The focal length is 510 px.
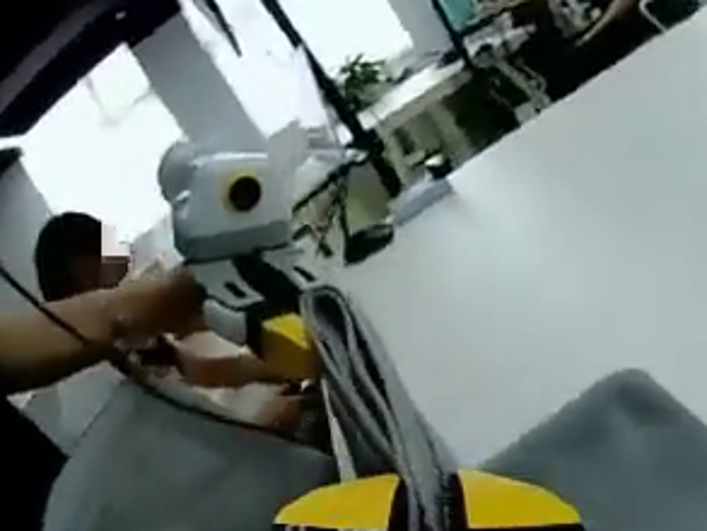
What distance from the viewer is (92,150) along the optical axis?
445.2cm

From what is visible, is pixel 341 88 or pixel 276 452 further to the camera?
pixel 341 88

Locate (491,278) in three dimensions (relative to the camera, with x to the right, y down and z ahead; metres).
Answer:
(0.150, 0.015, 0.542)

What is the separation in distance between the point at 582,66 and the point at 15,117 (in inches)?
185.10

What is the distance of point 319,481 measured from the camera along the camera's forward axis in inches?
16.40

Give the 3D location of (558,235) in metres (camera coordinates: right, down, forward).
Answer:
(0.222, -0.032, 0.522)

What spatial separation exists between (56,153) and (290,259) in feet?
16.860

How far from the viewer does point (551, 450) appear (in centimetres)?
30.0

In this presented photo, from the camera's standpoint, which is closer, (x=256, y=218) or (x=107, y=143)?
(x=256, y=218)

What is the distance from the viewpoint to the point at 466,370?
0.437 m

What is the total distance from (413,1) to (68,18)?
10.088 feet

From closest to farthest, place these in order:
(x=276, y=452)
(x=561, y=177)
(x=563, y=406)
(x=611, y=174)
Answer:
(x=563, y=406) < (x=276, y=452) < (x=611, y=174) < (x=561, y=177)

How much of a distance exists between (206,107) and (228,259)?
15.031 feet

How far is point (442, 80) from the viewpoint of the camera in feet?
7.421

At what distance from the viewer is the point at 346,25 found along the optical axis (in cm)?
433.1

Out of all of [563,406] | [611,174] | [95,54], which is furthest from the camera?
[95,54]

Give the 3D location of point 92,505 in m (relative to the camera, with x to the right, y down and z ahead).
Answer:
(-0.178, 0.159, 0.281)

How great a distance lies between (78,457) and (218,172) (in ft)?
0.729

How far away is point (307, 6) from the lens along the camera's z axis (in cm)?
425.3

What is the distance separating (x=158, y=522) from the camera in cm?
30.0

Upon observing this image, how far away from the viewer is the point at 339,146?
100.4 cm

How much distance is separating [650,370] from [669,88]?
22.45 inches

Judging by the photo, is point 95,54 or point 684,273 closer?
point 684,273
